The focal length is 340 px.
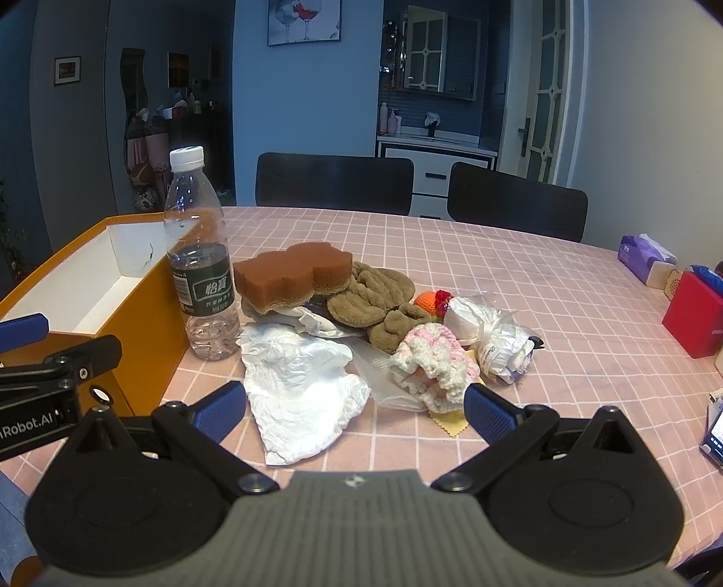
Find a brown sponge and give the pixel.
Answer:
[294, 276]

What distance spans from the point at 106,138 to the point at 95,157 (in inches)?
8.08

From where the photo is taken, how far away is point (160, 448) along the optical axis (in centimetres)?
7.8

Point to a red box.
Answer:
(692, 316)

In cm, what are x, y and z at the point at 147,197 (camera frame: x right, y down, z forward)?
(-182.0, -92.4, 238.1)

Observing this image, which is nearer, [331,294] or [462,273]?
[331,294]

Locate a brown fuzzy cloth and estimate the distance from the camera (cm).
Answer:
(371, 294), 36.7 cm

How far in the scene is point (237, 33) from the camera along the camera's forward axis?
4.898 feet

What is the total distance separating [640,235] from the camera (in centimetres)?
66.3

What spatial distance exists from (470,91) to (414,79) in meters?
0.449

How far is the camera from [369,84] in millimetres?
1683

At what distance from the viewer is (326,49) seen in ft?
5.132

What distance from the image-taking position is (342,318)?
33.9 cm

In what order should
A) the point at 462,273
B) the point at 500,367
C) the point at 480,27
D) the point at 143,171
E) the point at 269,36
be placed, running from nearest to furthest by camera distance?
the point at 500,367 → the point at 462,273 → the point at 269,36 → the point at 480,27 → the point at 143,171

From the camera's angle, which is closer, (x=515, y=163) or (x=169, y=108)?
(x=515, y=163)

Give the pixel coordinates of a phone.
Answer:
(714, 434)

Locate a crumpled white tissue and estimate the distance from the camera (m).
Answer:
(303, 389), 0.309 m

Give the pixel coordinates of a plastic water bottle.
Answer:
[204, 267]

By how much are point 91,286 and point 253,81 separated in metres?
1.886

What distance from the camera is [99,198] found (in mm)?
1928

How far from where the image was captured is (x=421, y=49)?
6.652 feet

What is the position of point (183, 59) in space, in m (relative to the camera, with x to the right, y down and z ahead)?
(-1.846, -2.587, 2.476)

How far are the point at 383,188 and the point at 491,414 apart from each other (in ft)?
2.587
